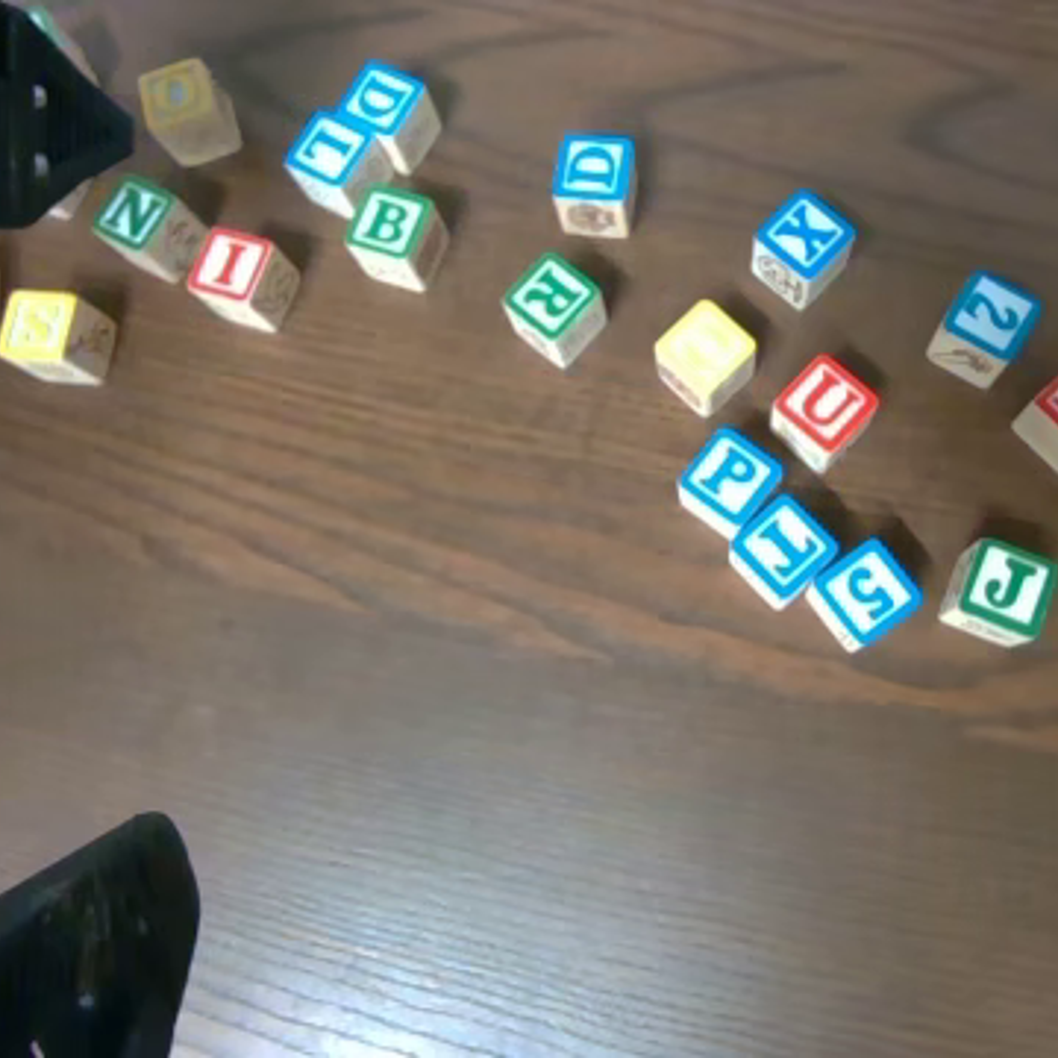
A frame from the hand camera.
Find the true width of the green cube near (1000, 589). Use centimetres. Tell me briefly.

Somewhere near 3.6 centimetres.

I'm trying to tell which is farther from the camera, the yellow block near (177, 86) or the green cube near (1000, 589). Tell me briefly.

The yellow block lies farther out.

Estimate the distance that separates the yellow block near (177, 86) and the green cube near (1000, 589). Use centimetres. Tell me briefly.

I'd say 40.9 centimetres.

